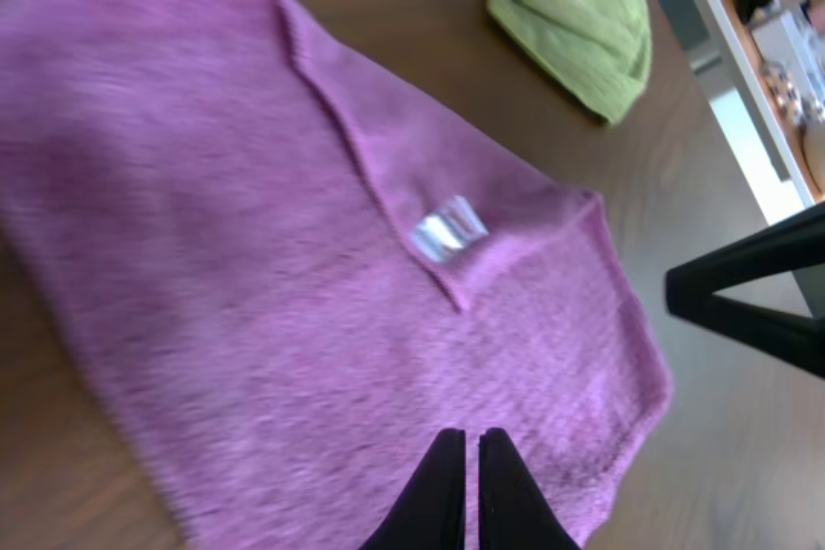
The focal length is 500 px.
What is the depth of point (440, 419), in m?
0.217
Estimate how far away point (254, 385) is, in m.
0.170
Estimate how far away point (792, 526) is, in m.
0.464
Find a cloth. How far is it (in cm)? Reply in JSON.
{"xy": [217, 165], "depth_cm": 18.3}
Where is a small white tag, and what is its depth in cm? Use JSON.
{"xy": [449, 229], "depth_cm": 24.3}
